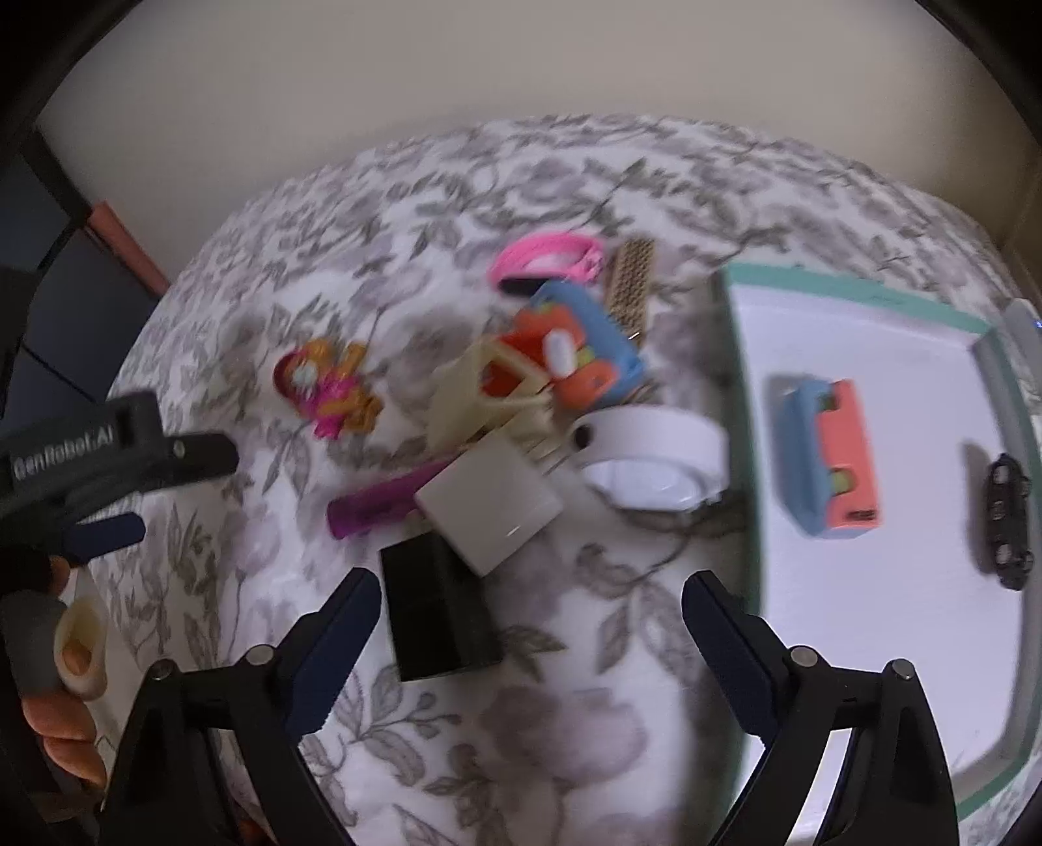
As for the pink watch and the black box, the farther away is the pink watch.
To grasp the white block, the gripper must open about four centimetres.
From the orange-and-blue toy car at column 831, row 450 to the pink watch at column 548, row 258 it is nineteen centimetres.
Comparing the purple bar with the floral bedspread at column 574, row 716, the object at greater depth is the purple bar.
